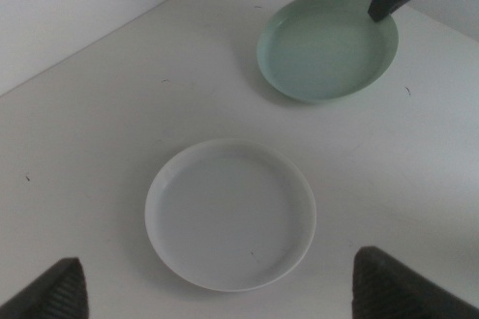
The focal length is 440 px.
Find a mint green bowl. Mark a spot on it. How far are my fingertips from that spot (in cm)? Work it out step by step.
Where the fingertips would meet: pixel (223, 288), depth ≈ 11.9 cm
Mint green bowl: pixel (326, 51), depth ≈ 67.0 cm
Forward = object depth − fingertip depth = 67.0 − 11.9 = 55.1 cm
Right of the fingertips ≈ 17.6 cm
Down from the fingertips ≈ -21.8 cm
Distance = √(forward² + right² + down²) = √(55.1² + 17.6² + (-21.8)²) = 61.8 cm
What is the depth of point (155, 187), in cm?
52.6
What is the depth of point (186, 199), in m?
0.532
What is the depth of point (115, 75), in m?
0.663
